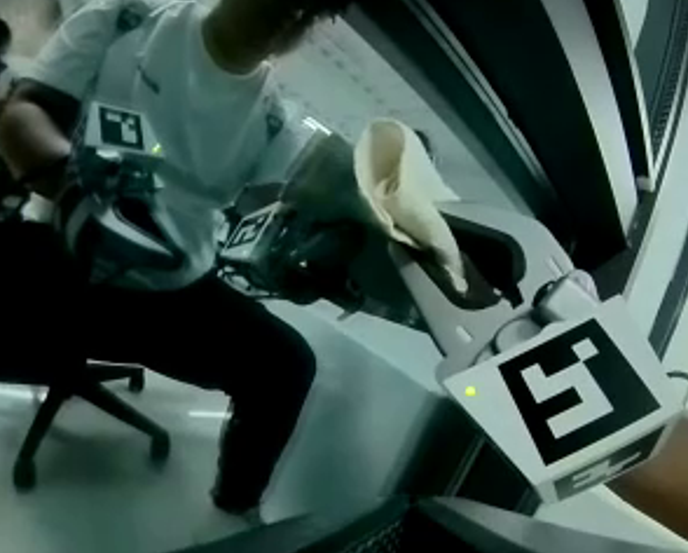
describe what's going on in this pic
A person in a white T-shirt and dark pants sits on a wheeled chair near devices with black-and-white square markers, one of which has a cream-colored cloth at its jaws.

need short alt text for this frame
Gripper holding cream cloth near seated person

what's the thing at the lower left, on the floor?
It's the black wheeled base of an office chair.

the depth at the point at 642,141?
33.8 centimeters

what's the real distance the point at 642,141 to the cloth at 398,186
38.3 centimeters

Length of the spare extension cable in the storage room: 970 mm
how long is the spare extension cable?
970 mm

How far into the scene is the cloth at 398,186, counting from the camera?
18.9 centimeters

